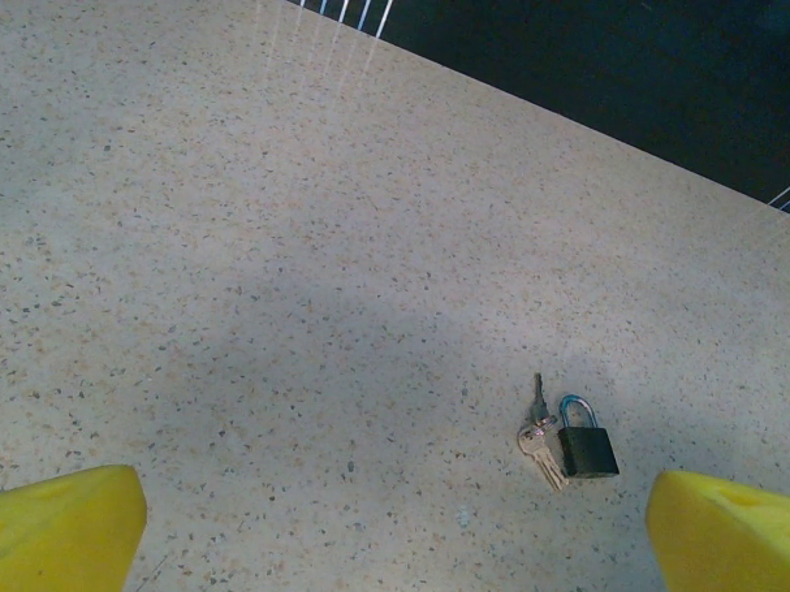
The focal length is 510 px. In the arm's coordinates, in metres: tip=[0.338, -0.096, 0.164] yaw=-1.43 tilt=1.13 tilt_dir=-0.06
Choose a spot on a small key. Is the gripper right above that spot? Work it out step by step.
Small key: at (532, 436)
Spot straight below the gripper: (252, 589)
Error right in the image ≈ 0.150 m
Error up in the image ≈ 0.088 m
Image right, in the arm's axes = (cos(yaw), sin(yaw)) = (cos(-1.43), sin(-1.43)) = (0.140, -0.990)
Image up, in the arm's axes = (-sin(yaw), cos(yaw)) = (0.990, 0.140)
Move = error right × image right + error up × image up = 0.150 × (0.140, -0.990) + 0.088 × (0.990, 0.140) = (0.108, -0.136) m
New position = tip + move = (0.338, -0.096) + (0.108, -0.136) = (0.446, -0.232) m
Distance to move = √(0.108² + (-0.136)²) = 0.174 m
Lined up (within 0.02 m)? 0.174 ≥ 0.02, so no
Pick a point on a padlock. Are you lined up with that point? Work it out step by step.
Padlock: at (587, 448)
Spot straight below the gripper: (252, 589)
Error right in the image ≈ 0.179 m
Error up in the image ≈ 0.082 m
Image right, in the arm's axes = (cos(yaw), sin(yaw)) = (cos(-1.43), sin(-1.43)) = (0.140, -0.990)
Image up, in the arm's axes = (-sin(yaw), cos(yaw)) = (0.990, 0.140)
Move = error right × image right + error up × image up = 0.179 × (0.140, -0.990) + 0.082 × (0.990, 0.140) = (0.106, -0.166) m
New position = tip + move = (0.338, -0.096) + (0.106, -0.166) = (0.444, -0.262) m
Distance to move = √(0.106² + (-0.166)²) = 0.197 m
Lined up (within 0.02 m)? 0.197 ≥ 0.02, so no
